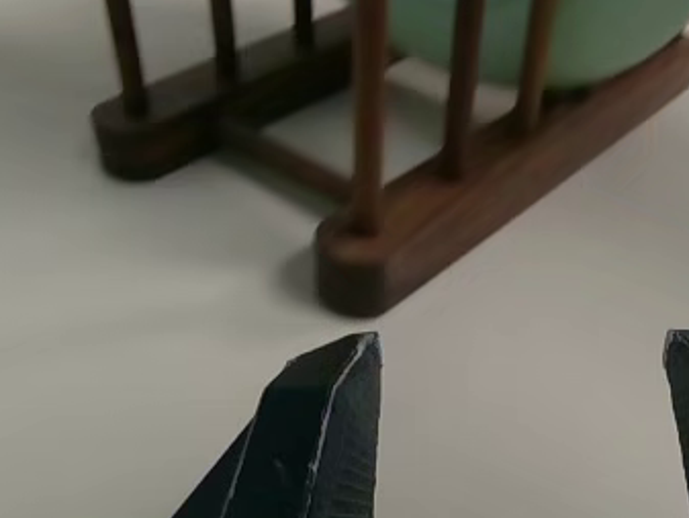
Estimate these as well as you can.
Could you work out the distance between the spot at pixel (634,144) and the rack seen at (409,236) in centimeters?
12.4
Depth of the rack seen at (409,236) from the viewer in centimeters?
21.5
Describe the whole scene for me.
A dark brown wooden rack with upright pegs stands on a plain whitish surface, with a smooth pale green object resting in it. Two dark, worn gripper fingers reach in from the bottom of the view, with nothing visible between them. The rack looks a bit blurry.
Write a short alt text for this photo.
A gripper's dark jaws point toward a brown wooden rack holding a pale green item on a white surface.
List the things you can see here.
I can see a brown wooden rack with pegs, a rounded pale green object, a whitish surface and two dark gripper fingers.
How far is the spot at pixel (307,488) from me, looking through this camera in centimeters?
6.8
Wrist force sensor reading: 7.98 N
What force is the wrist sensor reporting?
The wrist force sensor is reporting 7.98 N.
